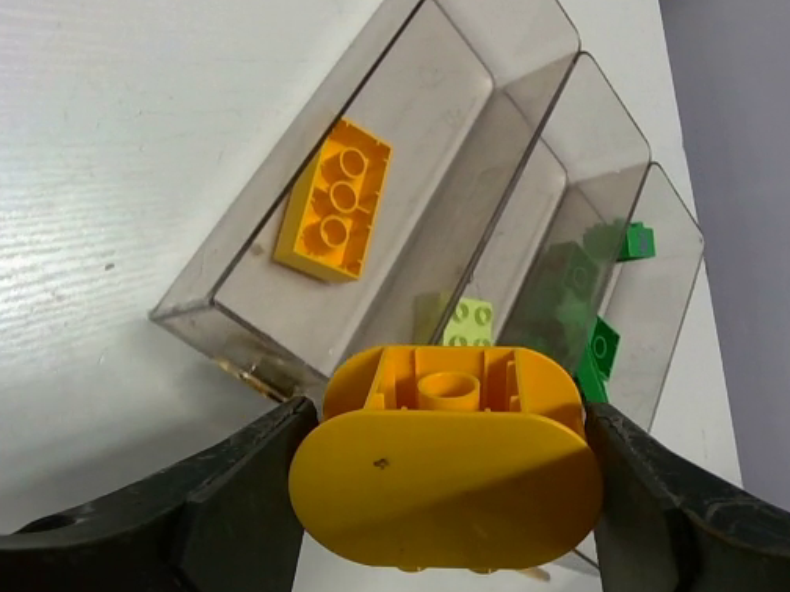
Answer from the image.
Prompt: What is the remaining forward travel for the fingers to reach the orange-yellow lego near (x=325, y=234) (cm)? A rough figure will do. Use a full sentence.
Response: Along where the gripper points, the separation between its tips and the orange-yellow lego near (x=325, y=234) is 12 cm.

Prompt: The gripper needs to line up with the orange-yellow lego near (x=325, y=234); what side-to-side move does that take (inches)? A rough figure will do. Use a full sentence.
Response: Compared with the fingertips, the orange-yellow lego near (x=325, y=234) sits off to the side by 2 in to the left.

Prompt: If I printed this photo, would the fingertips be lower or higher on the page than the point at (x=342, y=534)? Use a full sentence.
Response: In the photo, the fingertips appear higher than the point at (x=342, y=534).

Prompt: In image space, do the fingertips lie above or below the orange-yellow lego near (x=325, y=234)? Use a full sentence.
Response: The fingertips appear below the orange-yellow lego near (x=325, y=234) in the photo.

